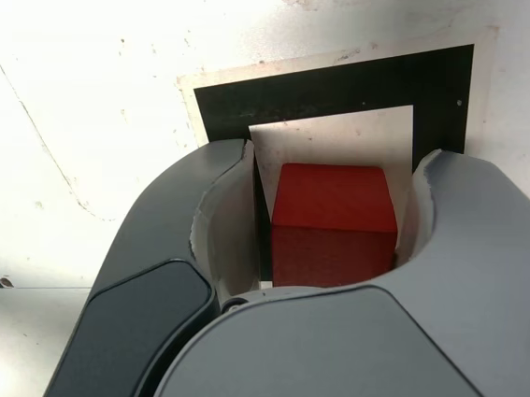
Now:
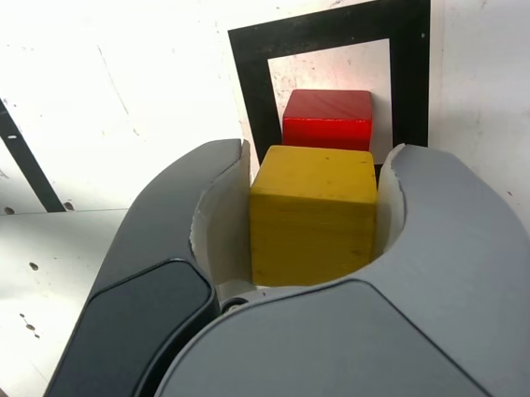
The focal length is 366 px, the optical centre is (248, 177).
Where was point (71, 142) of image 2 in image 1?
[0, 214]
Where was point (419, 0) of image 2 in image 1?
[457, 58]
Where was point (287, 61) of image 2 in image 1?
[275, 128]
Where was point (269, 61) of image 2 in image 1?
[251, 128]
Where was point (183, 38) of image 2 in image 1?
[134, 97]
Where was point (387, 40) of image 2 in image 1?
[410, 107]
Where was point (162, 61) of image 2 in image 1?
[108, 124]
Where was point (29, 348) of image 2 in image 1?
out of view
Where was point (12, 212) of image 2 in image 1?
out of view
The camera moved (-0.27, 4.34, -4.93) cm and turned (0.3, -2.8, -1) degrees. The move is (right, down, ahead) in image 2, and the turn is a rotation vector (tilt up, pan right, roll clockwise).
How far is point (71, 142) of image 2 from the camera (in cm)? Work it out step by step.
Same point in image 1: (0, 214)
Lens distortion: small
Without the rotation = (0, 214) rotated by (-0.3, 2.8, 1) degrees = (25, 211)
Parallax in y = 211 − 142 = 69 px
Pixels from centre = 211 − 177 = 34 px
Depth = (focal length × move down − pixels from centre × move ahead) / parallax = (366 × 4.34 − 34 × (-4.93)) / 69 = (1588.44 − (-167.62)) / 69 = 1756.06 / 69 = 25.5 cm
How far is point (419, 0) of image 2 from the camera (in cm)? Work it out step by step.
Same point in image 1: (457, 58)
Lens distortion: small
Without the rotation = (457, 58) rotated by (-0.3, 2.8, 1) degrees = (483, 60)
Parallax in x = 483 − 419 = 64 px
Pixels from centre = 483 − 248 = 235 px
Depth = (focal length × move right − pixels from centre × move ahead) / parallax = (366 × (-0.27) − 235 × (-4.93)) / 64 = (-98.82 − (-1158.55)) / 64 = 1059.73 / 64 = 16.6 cm
